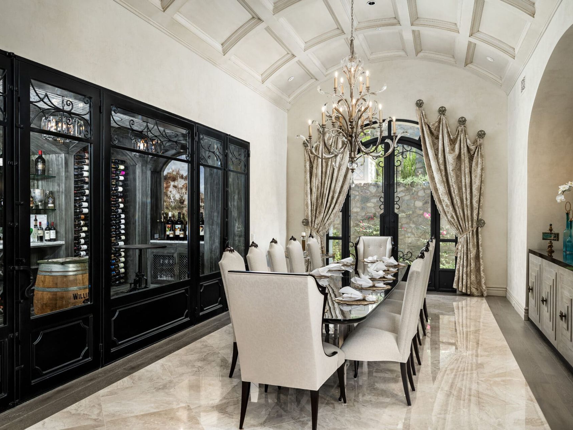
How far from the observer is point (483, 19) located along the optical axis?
4.97m

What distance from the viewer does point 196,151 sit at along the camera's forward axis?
492 cm

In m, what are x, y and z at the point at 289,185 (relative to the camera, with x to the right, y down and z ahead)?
(0.05, -0.53, 7.74)

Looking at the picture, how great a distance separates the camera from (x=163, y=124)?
4.42 m

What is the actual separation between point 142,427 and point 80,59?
109 inches

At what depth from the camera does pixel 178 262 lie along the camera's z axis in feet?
15.3

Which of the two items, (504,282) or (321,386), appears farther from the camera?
(504,282)

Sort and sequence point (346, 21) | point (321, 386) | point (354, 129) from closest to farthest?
point (321, 386) < point (354, 129) < point (346, 21)

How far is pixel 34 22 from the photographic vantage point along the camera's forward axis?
305 centimetres

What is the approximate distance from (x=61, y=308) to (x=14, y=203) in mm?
895

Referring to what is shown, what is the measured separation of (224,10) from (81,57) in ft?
6.20

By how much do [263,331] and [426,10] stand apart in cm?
468

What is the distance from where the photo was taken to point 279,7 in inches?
194

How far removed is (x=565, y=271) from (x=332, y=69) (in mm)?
4902

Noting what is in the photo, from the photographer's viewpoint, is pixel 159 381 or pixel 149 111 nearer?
pixel 159 381

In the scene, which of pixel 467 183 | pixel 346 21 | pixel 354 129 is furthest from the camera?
pixel 467 183

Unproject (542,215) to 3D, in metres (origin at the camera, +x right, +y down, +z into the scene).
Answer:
(3.04, 0.00, 4.98)

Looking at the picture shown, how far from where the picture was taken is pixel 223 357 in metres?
3.87

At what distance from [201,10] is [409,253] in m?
4.82

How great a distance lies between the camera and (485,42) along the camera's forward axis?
5.39 m

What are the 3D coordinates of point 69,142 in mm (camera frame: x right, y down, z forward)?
(-1696, -569, 3350)

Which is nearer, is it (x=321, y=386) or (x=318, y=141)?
(x=321, y=386)

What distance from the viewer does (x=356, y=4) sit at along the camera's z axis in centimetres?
519
